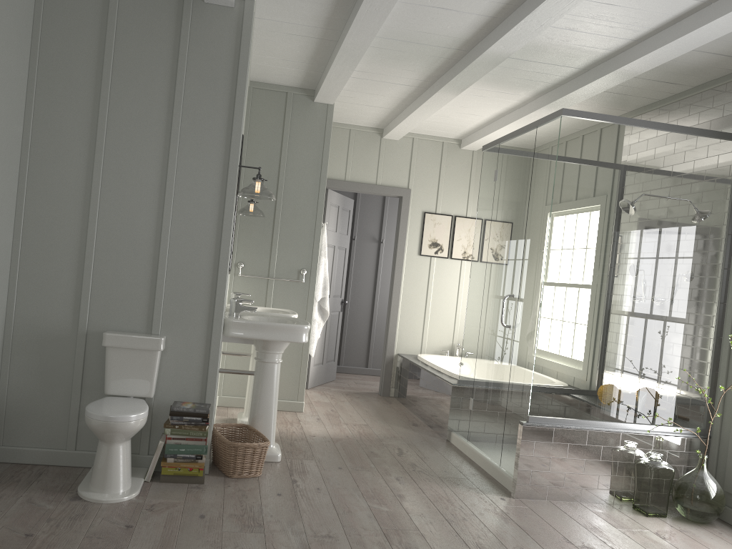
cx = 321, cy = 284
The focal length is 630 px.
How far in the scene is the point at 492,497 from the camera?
3767 millimetres

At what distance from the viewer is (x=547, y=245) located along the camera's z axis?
12.5 feet

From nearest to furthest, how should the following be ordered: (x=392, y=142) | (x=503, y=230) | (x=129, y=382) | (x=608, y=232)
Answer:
(x=129, y=382) < (x=608, y=232) < (x=503, y=230) < (x=392, y=142)

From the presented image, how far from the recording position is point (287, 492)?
351cm

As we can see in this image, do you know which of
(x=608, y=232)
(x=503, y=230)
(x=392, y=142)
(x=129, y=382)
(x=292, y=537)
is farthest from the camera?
(x=392, y=142)

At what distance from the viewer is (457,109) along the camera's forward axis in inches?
219

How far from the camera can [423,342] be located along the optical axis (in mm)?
6698

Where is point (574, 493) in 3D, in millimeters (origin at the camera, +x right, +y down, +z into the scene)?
(1535, 1272, 3842)

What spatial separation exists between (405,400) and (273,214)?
2.29m

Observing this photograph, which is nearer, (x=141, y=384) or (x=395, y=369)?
(x=141, y=384)

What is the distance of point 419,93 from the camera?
520cm

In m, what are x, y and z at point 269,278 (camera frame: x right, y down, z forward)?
(-0.44, -0.05, 5.40)

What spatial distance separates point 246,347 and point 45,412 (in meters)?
2.11

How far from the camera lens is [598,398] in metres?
3.89

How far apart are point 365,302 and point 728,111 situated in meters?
4.59

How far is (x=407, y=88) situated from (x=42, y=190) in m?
2.95

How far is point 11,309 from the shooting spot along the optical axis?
3.49 meters

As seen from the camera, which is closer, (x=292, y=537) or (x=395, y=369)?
(x=292, y=537)

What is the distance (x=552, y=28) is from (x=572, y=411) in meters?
2.28

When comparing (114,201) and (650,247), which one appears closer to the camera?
(114,201)

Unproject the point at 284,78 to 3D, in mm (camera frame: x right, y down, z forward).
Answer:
(-308, -1690, 5197)

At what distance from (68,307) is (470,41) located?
292cm

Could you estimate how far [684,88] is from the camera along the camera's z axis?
175 inches
